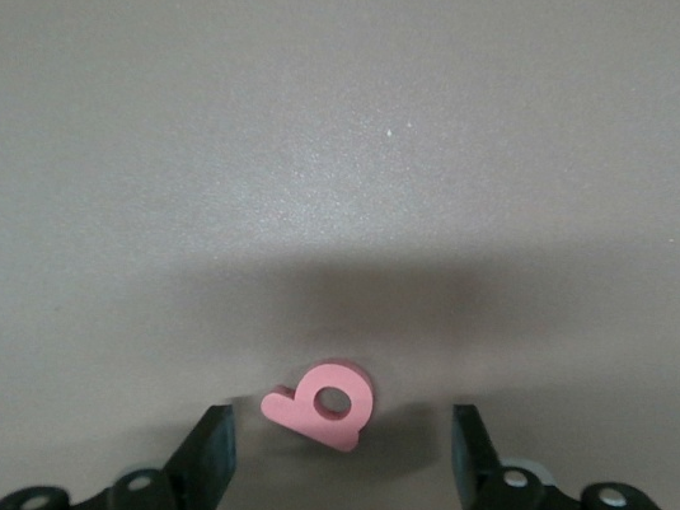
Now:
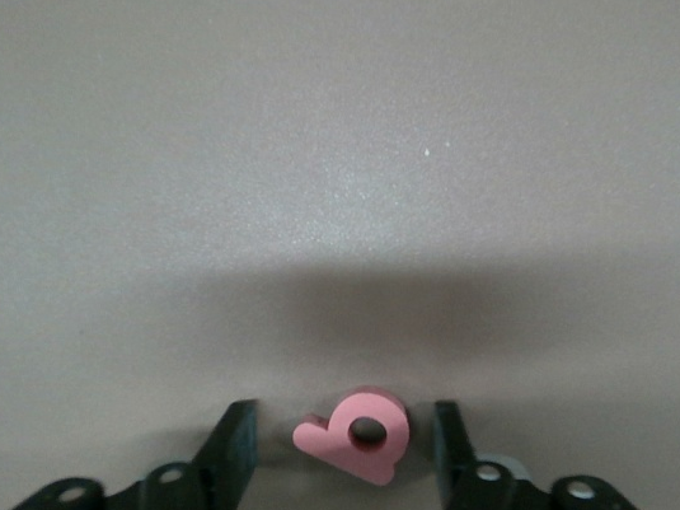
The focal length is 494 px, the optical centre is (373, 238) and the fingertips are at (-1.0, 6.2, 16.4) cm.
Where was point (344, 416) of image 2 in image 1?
[311, 387]
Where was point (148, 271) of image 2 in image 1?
[134, 265]
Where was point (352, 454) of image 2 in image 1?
[318, 422]
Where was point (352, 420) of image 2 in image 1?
[318, 390]
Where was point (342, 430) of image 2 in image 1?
[308, 399]
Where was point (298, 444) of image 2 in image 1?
[265, 412]
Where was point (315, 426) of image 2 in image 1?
[282, 396]
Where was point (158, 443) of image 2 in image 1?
[140, 438]
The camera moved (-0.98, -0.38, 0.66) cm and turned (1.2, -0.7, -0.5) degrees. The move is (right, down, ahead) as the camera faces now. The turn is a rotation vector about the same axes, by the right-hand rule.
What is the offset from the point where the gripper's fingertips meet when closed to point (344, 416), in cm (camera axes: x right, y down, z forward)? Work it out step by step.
Match in image 1: (311, 387)
Lens distortion: small
Corrected for the turn = (311, 387) rotated by (-1.2, 0.7, 0.5) degrees = (315, 398)
Parallax in x = 315 - 344 = -29 px
Pixels from centre = 315 - 373 = -58 px
Depth = (focal length × move right - pixels from centre × move ahead) / parallax = (494 × (-0.98) - (-58) × 0.66) / (-29) = (-484.12 - (-38.28)) / (-29) = -445.84 / (-29) = 15.4 cm
Right of the camera = (x - centre x) × depth / focal length = (344 - 373) × 15.4 / 494 = -0.9 cm
Down from the camera = (y - centre y) × depth / focal length = (416 - 238) × 15.4 / 494 = 5.5 cm
Offset = (right, down, depth) - fingertips = (-0.9, 5.5, 15.4) - (-1.0, 6.2, 16.4) = (0.1, -0.7, -1.0) cm
If I closed now, would that point be between the fingertips? yes
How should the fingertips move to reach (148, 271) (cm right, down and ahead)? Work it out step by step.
Match in image 1: (134, 265)
Lens distortion: small
Corrected for the turn = (134, 265) rotated by (-1.2, 0.7, 0.5) degrees = (141, 273)
Parallax in x = 141 - 148 = -7 px, too small to triangulate
Estimated depth ≈ 15.8 cm
Right of the camera = (x - centre x) × depth / focal length = (148 - 373) × 15.8 / 494 = -7.2 cm
Down from the camera = (y - centre y) × depth / focal length = (271 - 238) × 15.8 / 494 = 1.1 cm
Offset = (right, down, depth) - fingertips = (-7.2, 1.1, 15.8) - (-1.0, 6.2, 16.4) = (-6.2, -5.1, -0.6) cm
If I closed now, would that point be between the fingertips? no
